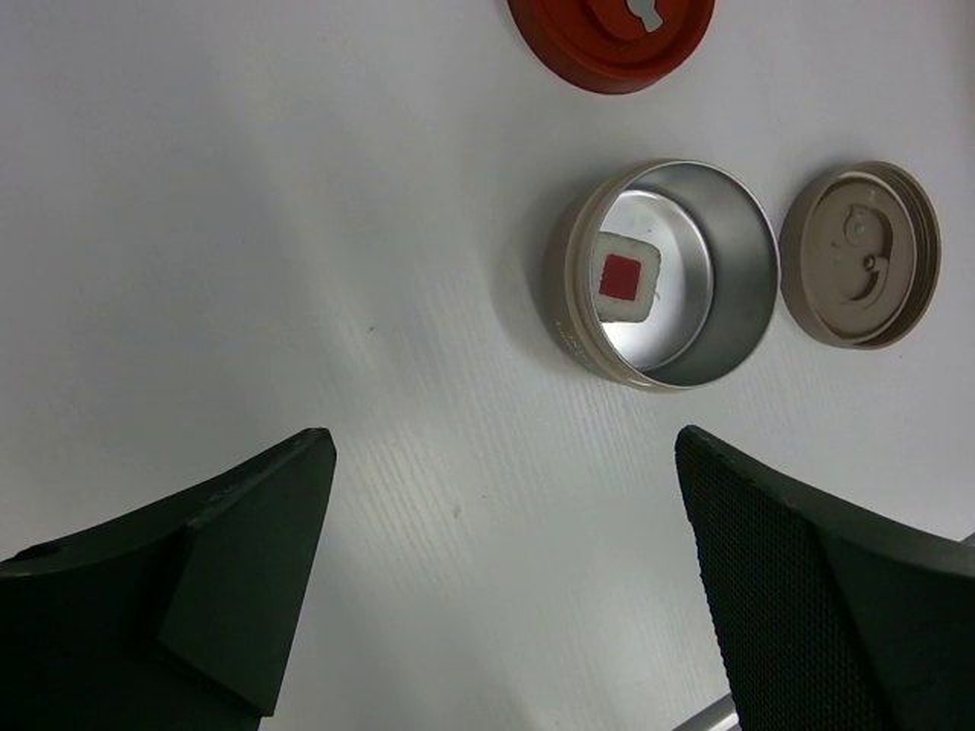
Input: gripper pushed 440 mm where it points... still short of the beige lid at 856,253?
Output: no
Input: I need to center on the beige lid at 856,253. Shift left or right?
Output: right
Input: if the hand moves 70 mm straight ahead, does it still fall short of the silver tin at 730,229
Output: yes
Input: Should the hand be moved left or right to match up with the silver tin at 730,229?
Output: right
